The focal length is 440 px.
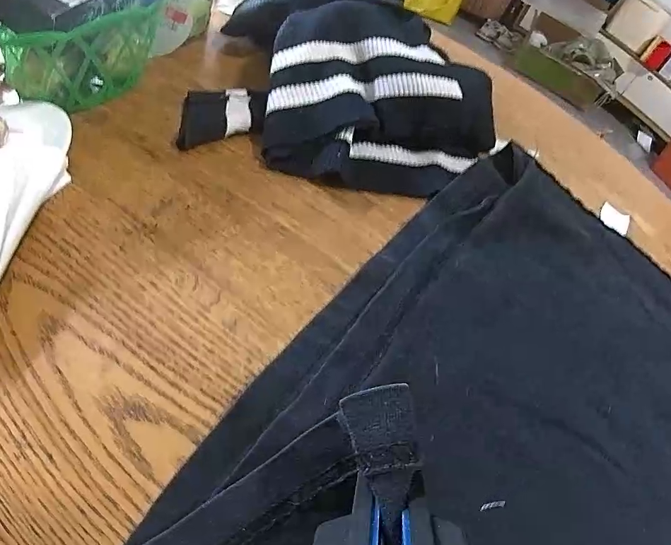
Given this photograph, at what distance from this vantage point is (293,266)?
0.220 meters

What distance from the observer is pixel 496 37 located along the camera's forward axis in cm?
190.9

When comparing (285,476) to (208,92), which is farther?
(208,92)

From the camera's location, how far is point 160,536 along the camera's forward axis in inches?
4.68

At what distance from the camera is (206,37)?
37.6 centimetres

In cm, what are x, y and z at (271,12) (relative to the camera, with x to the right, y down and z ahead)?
(-5.8, -22.1, 31.7)

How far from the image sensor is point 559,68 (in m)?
1.613

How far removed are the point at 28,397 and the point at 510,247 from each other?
279 mm

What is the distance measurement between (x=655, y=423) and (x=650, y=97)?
87.63 inches

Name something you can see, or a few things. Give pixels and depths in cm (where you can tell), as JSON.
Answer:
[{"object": "folded sweater", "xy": [372, 100], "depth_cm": 28.9}, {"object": "black T-shirt", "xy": [570, 340], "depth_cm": 23.2}, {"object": "basket", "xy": [76, 50]}, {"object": "wooden tabletop", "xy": [111, 312], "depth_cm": 18.2}]

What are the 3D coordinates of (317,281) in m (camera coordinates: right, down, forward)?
(-0.009, 0.004, 0.218)

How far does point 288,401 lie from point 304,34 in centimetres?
25.7

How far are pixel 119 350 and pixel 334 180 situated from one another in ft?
0.527

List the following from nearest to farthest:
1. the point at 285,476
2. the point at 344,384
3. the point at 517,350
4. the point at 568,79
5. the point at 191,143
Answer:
the point at 285,476 < the point at 344,384 < the point at 517,350 < the point at 191,143 < the point at 568,79

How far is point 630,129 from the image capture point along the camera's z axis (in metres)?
1.848

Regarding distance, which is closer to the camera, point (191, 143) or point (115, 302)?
point (115, 302)

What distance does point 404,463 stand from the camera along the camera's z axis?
0.103 m

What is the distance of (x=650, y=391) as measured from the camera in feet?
0.737
